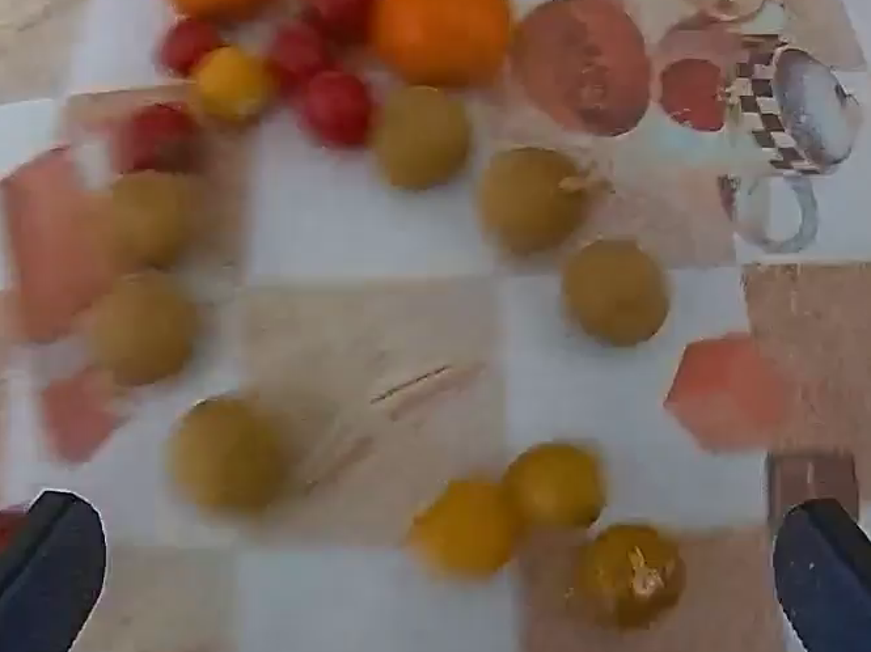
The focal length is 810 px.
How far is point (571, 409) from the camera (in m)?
0.176
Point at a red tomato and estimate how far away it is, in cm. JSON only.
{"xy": [335, 102], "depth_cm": 20.1}
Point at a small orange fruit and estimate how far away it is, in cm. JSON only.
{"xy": [444, 20], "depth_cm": 19.8}
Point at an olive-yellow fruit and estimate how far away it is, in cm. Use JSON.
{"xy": [227, 457], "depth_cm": 16.1}
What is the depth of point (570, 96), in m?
0.216
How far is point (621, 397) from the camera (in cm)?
17.8
